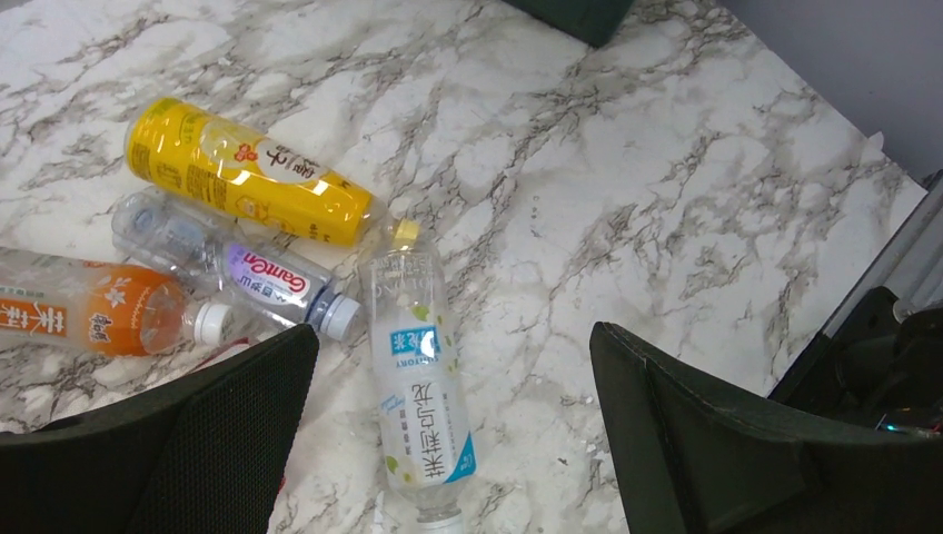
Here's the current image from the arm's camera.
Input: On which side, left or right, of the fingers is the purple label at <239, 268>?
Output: Left.
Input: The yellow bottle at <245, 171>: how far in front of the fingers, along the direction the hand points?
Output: About 20.0 cm along the axis.
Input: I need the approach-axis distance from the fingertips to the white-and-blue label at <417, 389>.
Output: Roughly 6.6 cm.
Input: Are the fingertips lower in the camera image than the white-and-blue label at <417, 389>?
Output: No.
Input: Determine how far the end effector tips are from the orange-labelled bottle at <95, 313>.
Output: 28.0 cm.
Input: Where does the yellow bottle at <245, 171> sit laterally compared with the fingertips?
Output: 15.9 cm to the left, more or less.
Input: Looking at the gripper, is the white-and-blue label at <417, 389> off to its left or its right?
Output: Left, as far as I can tell.
